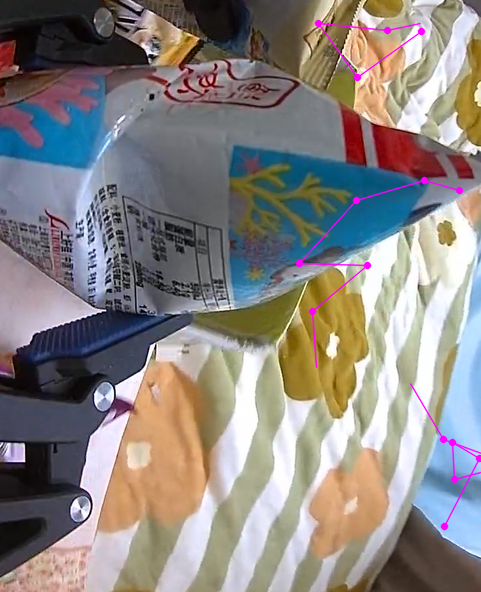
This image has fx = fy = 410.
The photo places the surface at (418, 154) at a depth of 7 cm.
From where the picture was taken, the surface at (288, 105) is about 7 cm away.
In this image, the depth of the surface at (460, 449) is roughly 100 cm.
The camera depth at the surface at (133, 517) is 48 cm.
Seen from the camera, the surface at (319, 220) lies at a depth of 7 cm.
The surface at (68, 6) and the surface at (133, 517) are 56 cm apart.
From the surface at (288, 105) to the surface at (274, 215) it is 2 cm.
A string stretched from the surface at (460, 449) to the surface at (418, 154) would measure 121 cm.
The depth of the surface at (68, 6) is 6 cm.
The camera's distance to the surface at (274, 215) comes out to 8 cm.
